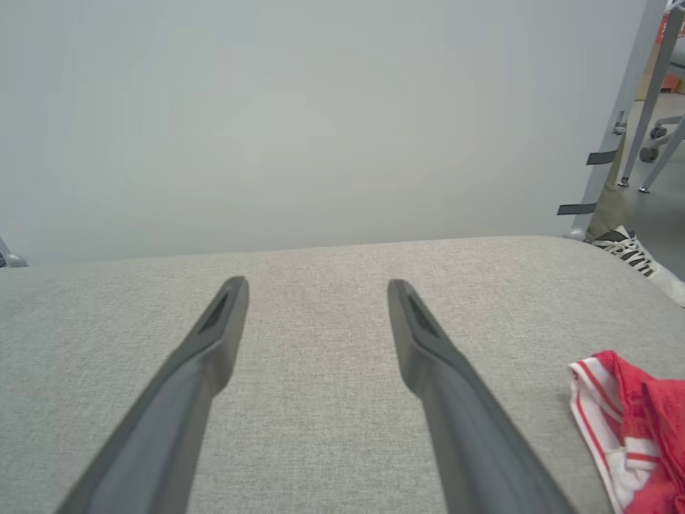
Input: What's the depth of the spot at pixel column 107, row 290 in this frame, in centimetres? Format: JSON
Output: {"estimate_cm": 37.4}
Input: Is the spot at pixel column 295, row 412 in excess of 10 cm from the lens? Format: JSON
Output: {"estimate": true}
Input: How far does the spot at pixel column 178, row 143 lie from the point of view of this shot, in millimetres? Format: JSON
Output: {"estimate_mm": 576}
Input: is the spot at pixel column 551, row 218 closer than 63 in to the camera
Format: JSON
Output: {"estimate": true}
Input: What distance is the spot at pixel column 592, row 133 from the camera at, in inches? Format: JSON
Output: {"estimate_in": 23.2}
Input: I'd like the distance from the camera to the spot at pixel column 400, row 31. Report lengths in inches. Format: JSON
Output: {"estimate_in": 19.6}
